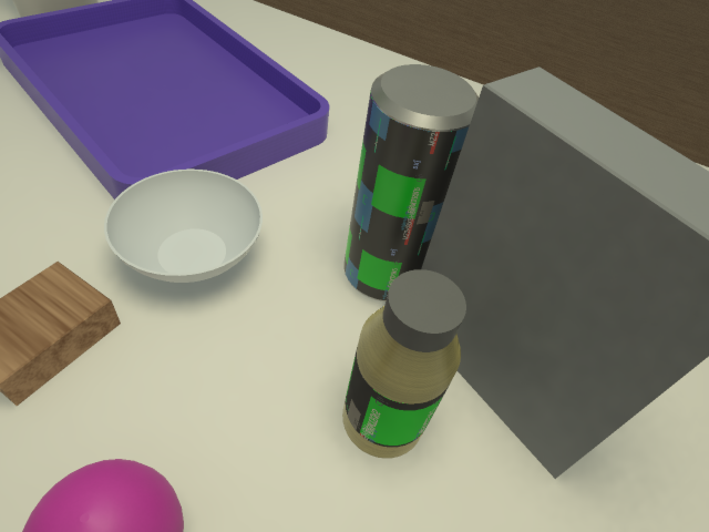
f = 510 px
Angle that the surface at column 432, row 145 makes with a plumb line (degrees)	0
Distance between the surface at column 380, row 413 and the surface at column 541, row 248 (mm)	98
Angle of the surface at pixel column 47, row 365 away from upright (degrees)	0
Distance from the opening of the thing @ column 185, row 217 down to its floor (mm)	31
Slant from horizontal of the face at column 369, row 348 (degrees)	67
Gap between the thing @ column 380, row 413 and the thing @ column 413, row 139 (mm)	52
